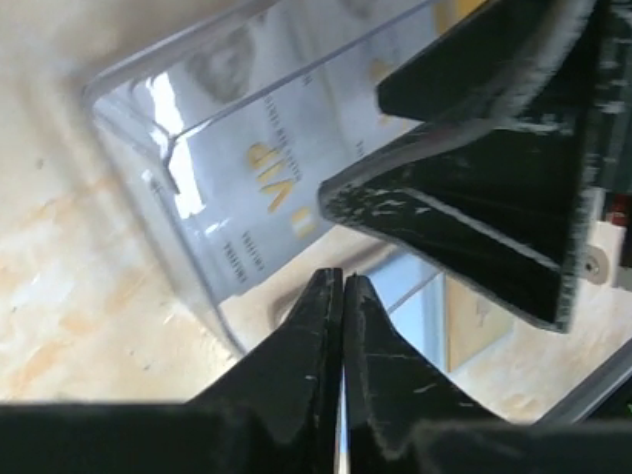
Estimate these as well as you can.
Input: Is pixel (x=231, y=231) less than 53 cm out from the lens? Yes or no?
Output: Yes.
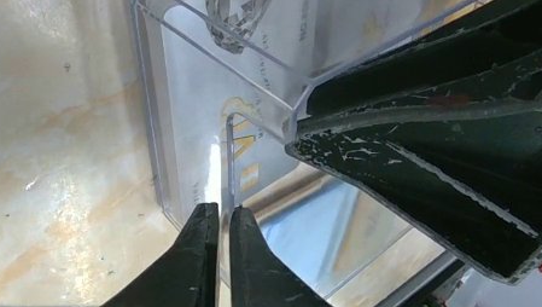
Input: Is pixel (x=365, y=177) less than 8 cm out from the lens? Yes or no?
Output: No.
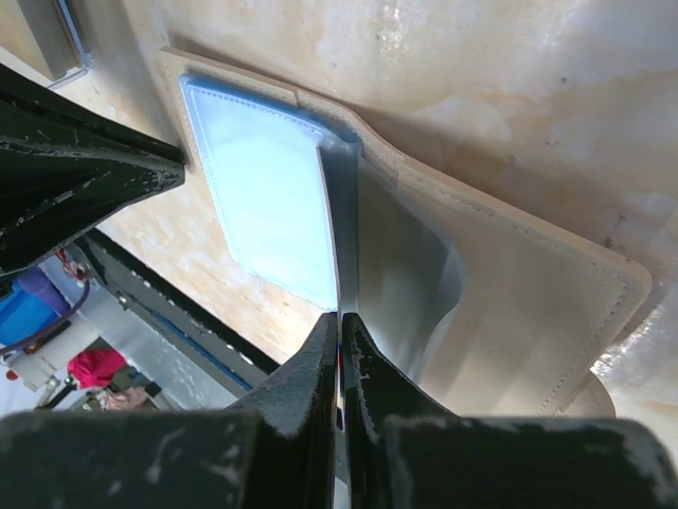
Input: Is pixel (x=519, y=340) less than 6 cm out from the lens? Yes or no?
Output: No.
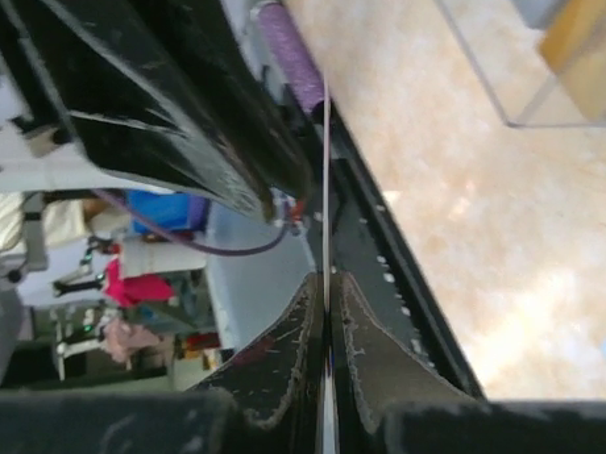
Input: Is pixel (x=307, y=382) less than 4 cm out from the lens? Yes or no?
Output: No.
